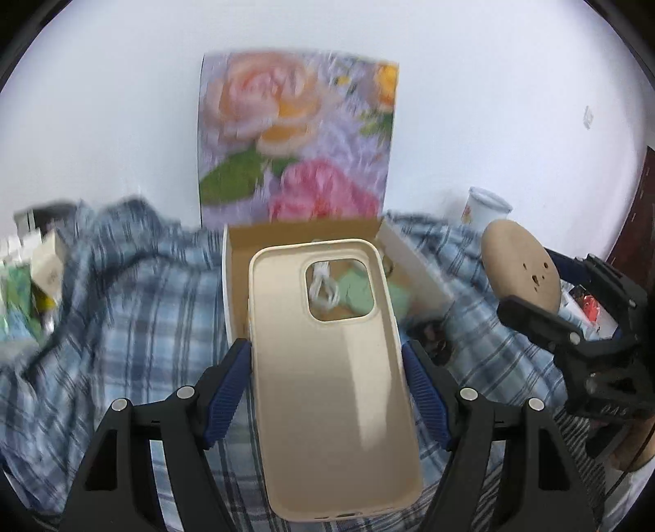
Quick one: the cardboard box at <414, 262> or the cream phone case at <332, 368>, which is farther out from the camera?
It would be the cardboard box.
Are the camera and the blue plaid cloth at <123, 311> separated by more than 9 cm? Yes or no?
Yes.
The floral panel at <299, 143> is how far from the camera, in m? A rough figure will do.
Depth: 0.32 m.
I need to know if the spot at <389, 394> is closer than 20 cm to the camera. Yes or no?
Yes.
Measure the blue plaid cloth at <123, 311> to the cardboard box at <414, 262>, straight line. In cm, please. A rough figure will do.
37 cm
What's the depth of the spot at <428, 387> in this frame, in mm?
Close to 82 mm.
